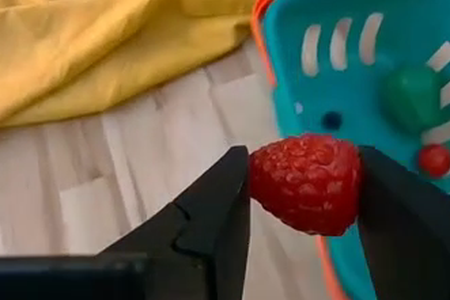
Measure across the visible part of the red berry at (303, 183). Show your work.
Physical size ≈ 2.1 cm
Opposite edges: (299, 230), (309, 135)
Apparent size = √((309 − 299)² + (230 − 135)²) = 96 px
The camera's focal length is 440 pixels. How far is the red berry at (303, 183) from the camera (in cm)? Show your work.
Distance = focal length × physical size ÷ apparent size = 440 × 2.1 ÷ 96 = 9.6 cm
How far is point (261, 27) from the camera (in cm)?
29.4
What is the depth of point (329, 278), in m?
0.235
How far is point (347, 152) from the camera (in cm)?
10.0
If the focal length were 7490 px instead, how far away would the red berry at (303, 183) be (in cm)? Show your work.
Distance = focal length × physical size ÷ apparent size = 7490 × 2.1 ÷ 96 = 163.8 cm
